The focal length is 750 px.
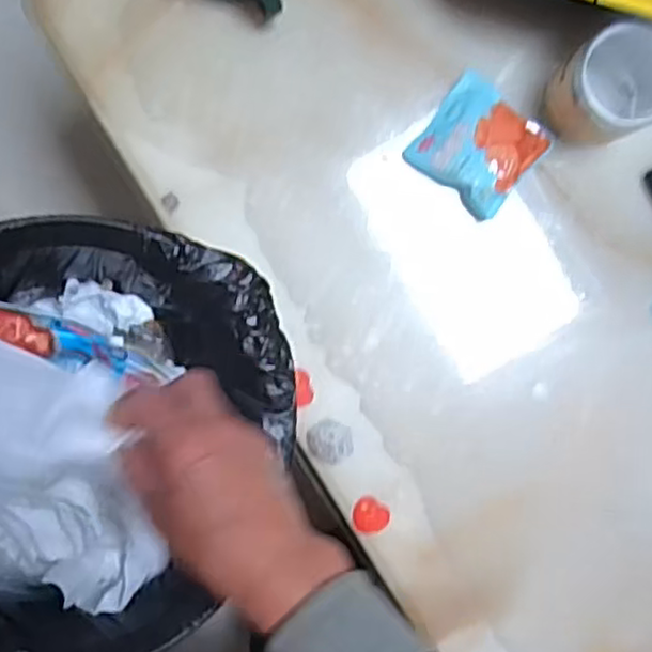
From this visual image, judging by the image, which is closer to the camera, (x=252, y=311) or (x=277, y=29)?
(x=252, y=311)

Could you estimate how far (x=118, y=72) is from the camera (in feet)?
2.171

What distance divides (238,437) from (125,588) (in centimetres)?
15.4

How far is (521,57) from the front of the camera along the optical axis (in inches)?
26.68

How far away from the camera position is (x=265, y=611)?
0.362 metres

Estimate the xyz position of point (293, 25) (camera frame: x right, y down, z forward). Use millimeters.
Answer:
(-29, -267, 668)

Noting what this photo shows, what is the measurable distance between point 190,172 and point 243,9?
0.150 meters

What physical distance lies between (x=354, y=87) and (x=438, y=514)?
39.8cm

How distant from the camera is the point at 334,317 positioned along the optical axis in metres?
0.682

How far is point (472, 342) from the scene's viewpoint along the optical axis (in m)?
2.337

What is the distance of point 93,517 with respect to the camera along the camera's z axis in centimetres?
50.7

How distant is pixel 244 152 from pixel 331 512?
33.4 centimetres

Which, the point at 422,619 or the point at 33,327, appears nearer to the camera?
the point at 33,327

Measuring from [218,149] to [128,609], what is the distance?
15.19 inches

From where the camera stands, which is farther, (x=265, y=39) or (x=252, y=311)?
(x=265, y=39)

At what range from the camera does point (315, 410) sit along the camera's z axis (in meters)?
0.684

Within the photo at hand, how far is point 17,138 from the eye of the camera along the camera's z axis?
1190 mm

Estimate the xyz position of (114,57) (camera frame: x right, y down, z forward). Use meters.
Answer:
(-0.184, -0.235, 0.661)

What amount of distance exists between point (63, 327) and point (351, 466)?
29.4 cm

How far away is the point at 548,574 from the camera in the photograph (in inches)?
27.84

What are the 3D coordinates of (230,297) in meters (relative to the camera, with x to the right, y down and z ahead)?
(-0.062, -0.019, 0.494)
